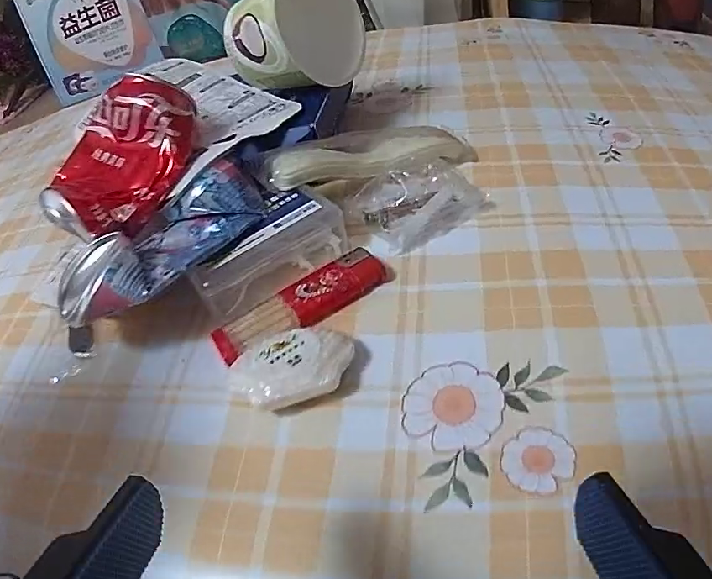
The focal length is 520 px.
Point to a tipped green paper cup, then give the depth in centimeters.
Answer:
(294, 26), 26.9 centimeters

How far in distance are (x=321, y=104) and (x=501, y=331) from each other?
17.8 cm

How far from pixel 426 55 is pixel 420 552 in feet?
1.419

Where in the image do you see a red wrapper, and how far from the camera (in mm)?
[323,295], 231 mm

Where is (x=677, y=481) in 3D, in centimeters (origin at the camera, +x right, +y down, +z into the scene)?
(11.2, 6.4, 14.6)

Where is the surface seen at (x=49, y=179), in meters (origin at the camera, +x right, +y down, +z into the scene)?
(-0.307, -0.117, 0.447)

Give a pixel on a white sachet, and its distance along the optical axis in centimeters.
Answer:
[298, 366], 19.7 centimeters

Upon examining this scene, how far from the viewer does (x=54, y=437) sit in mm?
213

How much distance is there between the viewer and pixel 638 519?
8.2 cm

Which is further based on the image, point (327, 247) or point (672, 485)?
point (327, 247)

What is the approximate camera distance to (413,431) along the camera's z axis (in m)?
0.184

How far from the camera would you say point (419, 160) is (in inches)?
11.13

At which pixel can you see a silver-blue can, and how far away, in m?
(134,278), 0.208 m

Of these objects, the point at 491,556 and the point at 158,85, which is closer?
the point at 491,556

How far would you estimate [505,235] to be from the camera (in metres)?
0.251

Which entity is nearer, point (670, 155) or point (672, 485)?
point (672, 485)

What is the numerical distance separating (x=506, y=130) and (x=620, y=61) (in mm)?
190

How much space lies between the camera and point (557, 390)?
183 millimetres

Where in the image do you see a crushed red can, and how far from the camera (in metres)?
(126,160), 0.271 metres

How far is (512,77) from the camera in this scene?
0.389 metres

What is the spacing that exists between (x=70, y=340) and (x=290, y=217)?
0.144 m

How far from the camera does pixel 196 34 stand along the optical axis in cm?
59.0
